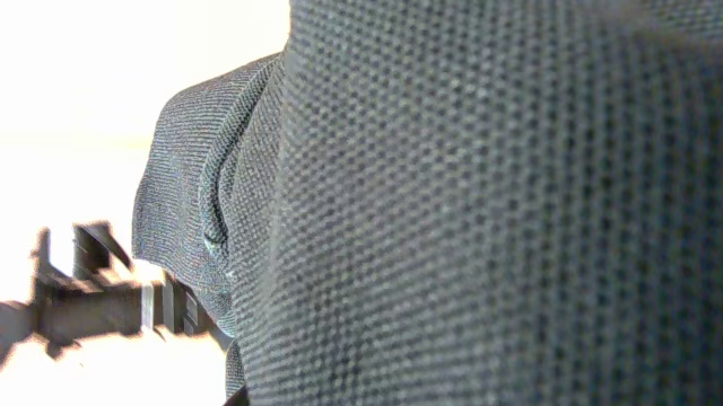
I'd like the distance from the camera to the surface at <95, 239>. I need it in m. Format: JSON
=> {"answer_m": 0.378}
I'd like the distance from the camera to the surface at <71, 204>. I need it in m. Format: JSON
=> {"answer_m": 0.779}
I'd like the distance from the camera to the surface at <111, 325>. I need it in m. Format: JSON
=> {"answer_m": 0.368}
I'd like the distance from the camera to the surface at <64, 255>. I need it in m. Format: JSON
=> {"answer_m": 0.358}
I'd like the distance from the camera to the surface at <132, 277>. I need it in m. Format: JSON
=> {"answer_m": 0.398}
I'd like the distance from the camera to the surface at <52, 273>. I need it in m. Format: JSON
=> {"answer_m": 0.355}
